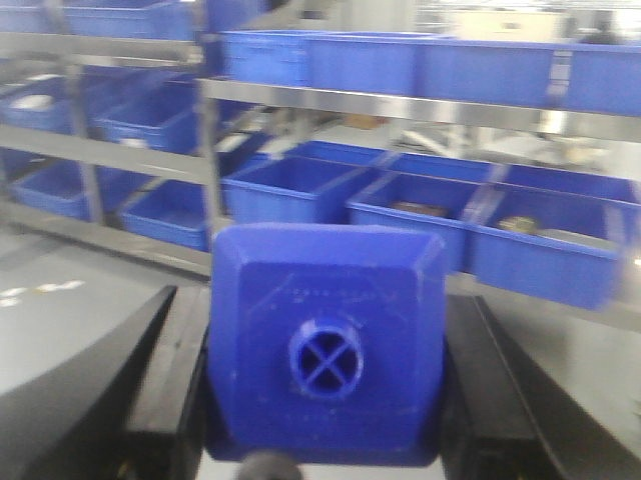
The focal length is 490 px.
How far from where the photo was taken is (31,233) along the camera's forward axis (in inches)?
104.49

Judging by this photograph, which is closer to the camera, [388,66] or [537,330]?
[388,66]

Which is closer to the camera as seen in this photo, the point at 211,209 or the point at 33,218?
the point at 211,209

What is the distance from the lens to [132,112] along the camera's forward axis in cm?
212.6

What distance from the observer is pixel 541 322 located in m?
1.940

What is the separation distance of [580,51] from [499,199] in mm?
516

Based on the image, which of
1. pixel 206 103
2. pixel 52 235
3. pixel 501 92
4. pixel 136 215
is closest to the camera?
pixel 501 92

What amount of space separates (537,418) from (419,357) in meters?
0.021

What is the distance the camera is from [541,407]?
0.260 feet

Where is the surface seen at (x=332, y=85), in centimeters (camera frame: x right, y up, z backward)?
(7.5, 41.2, -154.2)

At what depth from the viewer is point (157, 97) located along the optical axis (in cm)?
224.3

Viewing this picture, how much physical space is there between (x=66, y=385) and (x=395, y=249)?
2.37 inches

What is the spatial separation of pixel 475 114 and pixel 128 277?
1644 millimetres

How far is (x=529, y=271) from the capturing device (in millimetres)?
1316

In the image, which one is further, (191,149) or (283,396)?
(191,149)

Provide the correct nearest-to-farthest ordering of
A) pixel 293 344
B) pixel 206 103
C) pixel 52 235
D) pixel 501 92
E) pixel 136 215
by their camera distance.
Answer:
pixel 293 344 → pixel 501 92 → pixel 206 103 → pixel 136 215 → pixel 52 235

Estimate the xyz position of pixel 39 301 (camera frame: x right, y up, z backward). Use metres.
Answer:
(-1.105, -0.347, -2.057)

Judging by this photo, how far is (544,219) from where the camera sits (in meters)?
1.646

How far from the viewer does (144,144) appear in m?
1.949

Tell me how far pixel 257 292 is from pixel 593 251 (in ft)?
4.353

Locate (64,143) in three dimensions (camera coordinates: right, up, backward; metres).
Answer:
(-1.043, 0.318, -2.141)

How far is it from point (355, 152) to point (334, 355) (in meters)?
2.153

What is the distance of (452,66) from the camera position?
1346 millimetres
